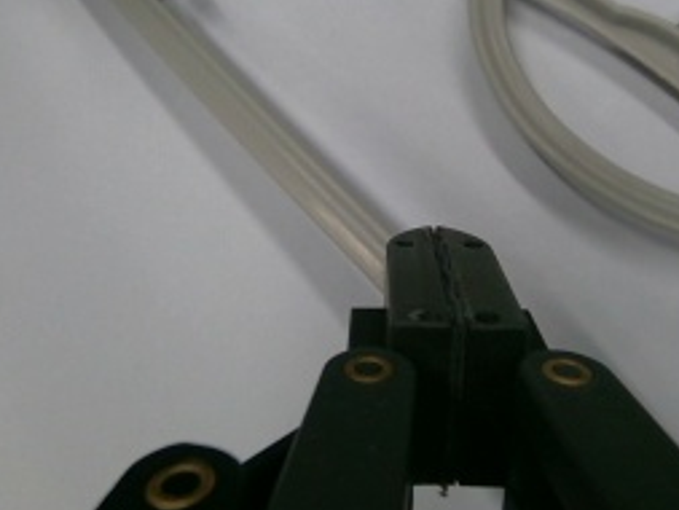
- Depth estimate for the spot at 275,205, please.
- 16.3 cm.
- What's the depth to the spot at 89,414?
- 15.3 cm.
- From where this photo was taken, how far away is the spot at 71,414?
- 15.4 cm.
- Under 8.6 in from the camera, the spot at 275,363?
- Yes.
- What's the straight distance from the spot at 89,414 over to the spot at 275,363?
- 4.9 cm.
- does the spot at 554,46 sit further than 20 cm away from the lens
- No.
